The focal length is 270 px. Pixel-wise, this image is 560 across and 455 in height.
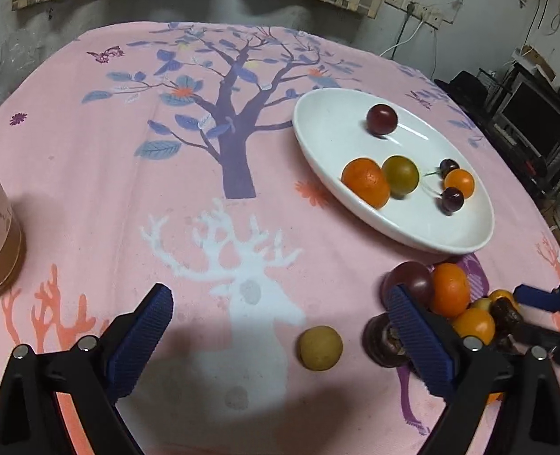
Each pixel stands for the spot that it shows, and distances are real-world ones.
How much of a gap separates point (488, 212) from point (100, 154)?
403 millimetres

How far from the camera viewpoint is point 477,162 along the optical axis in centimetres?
37.3

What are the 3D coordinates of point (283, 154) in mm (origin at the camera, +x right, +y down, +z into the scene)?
(4, -69, 250)

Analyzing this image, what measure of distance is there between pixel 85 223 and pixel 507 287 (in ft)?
1.339

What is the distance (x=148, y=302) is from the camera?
3.56 inches

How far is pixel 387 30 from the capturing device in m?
0.893

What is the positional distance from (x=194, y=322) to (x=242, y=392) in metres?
0.049

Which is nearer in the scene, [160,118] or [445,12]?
[160,118]

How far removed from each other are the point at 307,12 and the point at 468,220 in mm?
996

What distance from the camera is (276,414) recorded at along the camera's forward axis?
4.89 inches

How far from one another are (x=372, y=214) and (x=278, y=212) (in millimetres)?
70

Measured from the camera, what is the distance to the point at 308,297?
0.173 m

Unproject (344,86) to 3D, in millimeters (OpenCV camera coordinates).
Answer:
(107, -231, 395)

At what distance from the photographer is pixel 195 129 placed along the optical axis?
244mm

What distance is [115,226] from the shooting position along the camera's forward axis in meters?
0.164

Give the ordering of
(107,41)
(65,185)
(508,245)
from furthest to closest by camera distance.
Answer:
(107,41) > (508,245) > (65,185)

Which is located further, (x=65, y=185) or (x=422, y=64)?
(x=422, y=64)

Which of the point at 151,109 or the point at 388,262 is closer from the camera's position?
the point at 388,262

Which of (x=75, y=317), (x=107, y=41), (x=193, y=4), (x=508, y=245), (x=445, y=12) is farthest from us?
(x=445, y=12)

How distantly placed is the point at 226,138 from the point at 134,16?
93.1 centimetres

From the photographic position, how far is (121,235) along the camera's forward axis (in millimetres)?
162

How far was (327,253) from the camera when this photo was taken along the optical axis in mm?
195

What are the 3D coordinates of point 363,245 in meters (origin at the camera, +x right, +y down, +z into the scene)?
(0.065, 0.015, 0.207)
